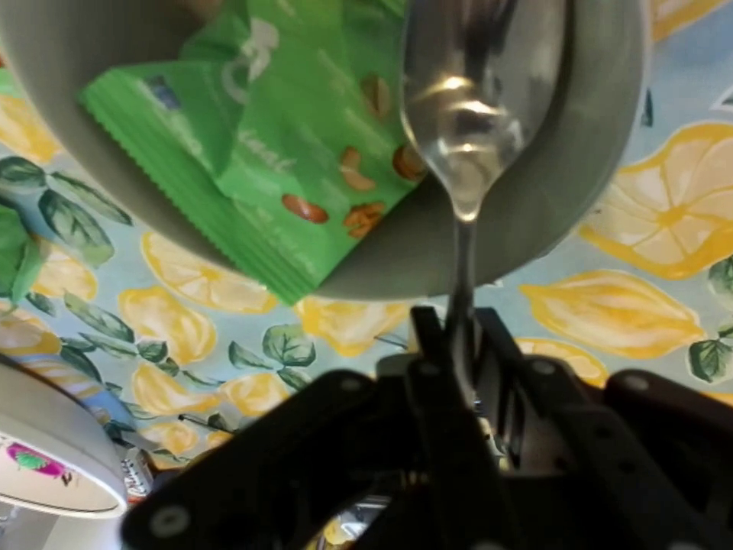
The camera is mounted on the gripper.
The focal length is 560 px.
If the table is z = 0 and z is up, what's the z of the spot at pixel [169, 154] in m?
Its height is 0.060 m.
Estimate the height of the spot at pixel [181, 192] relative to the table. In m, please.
Its height is 0.063 m.
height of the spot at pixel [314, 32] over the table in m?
Its height is 0.034 m.
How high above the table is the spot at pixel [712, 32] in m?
It's 0.000 m up.
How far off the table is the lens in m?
The camera is at 0.170 m.
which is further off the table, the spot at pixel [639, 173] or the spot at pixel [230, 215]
The spot at pixel [230, 215] is higher.
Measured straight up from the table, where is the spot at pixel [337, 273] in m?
It's 0.058 m up.
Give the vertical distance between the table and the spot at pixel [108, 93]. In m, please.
It's 0.058 m up.
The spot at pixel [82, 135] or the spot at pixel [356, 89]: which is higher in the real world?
The spot at pixel [82, 135] is higher.
